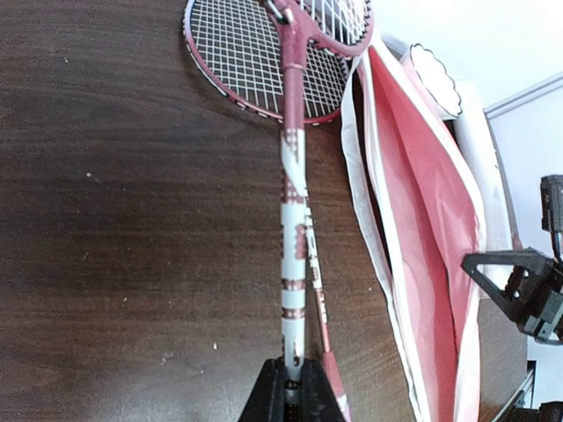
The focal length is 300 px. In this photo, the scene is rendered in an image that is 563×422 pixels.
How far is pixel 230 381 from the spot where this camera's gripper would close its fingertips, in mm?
130

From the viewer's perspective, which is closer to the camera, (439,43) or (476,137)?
(476,137)

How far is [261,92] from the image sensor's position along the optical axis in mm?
261

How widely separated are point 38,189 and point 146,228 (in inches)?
3.44

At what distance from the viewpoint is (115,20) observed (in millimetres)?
203

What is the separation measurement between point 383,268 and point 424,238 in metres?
0.066

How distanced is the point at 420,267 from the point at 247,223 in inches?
7.94

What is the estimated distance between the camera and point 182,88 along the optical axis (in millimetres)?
227

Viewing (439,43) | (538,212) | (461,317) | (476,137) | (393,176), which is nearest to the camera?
(461,317)

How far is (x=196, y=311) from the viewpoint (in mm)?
196

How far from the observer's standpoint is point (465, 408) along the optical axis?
0.274 m

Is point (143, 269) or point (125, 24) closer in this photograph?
point (143, 269)

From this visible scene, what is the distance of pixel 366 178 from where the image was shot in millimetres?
301

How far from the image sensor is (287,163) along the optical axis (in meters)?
0.081

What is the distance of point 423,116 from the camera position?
0.807 feet

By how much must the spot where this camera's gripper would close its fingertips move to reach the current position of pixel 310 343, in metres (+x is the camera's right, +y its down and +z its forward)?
(0.017, 0.051, 0.143)

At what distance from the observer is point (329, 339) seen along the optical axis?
247 millimetres

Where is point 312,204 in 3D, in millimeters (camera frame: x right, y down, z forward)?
(22, -14, 269)

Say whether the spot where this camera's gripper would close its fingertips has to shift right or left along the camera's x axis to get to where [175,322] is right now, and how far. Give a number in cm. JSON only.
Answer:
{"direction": "left", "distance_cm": 8.0}

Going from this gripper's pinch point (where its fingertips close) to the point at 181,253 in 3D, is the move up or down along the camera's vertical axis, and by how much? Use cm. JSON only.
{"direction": "up", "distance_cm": 2.9}

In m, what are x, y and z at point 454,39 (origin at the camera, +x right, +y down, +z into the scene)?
(0.319, -0.349, 0.436)

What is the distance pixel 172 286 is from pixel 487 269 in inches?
11.49

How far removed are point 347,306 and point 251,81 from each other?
0.230 m

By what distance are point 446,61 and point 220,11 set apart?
0.489 meters

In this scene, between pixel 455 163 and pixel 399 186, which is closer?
pixel 455 163

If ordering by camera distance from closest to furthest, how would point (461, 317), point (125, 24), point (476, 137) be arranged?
point (125, 24) → point (461, 317) → point (476, 137)

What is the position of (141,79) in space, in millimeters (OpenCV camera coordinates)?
(-124, -118, 208)
